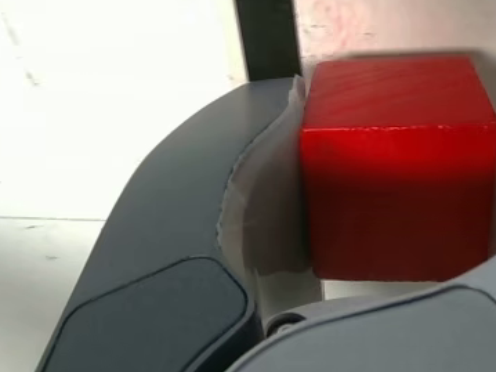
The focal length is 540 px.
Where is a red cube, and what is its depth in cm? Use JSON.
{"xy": [398, 144], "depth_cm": 11.2}
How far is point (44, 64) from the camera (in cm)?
18.0
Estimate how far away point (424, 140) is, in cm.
11.1
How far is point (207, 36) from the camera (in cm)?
16.6
